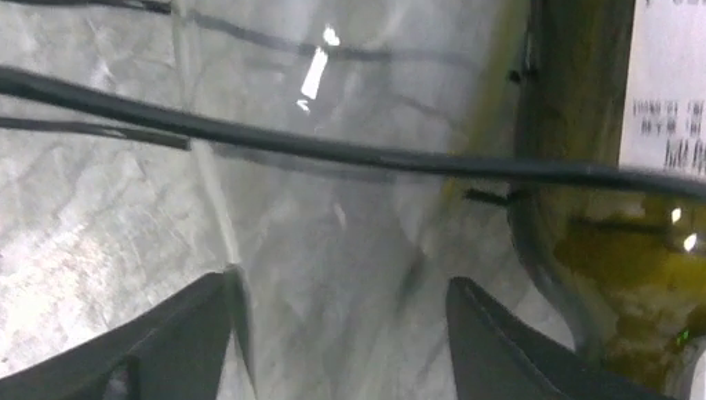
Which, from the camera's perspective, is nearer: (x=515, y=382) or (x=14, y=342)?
(x=515, y=382)

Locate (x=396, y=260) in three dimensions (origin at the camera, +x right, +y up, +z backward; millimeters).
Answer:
(14, -19, -194)

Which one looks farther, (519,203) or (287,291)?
(287,291)

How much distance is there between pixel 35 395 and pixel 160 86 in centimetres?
12.5

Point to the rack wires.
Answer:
(39, 123)

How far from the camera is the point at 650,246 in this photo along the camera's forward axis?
4.95 inches

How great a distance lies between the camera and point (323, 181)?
0.187 meters

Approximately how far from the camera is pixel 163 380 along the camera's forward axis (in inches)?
3.92

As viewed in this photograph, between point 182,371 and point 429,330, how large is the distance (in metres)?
0.106

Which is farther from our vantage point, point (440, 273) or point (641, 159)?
point (440, 273)

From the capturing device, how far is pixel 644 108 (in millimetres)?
126

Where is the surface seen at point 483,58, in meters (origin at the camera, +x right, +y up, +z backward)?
(0.043, 0.046, -0.196)

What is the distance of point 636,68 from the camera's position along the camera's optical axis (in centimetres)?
12.7

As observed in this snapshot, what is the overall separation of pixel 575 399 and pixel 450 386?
13.3 cm

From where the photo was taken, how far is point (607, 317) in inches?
5.29

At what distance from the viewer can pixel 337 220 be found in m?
0.188

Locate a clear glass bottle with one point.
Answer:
(356, 134)

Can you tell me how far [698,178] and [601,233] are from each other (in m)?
0.022

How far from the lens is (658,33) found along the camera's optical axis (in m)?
0.125
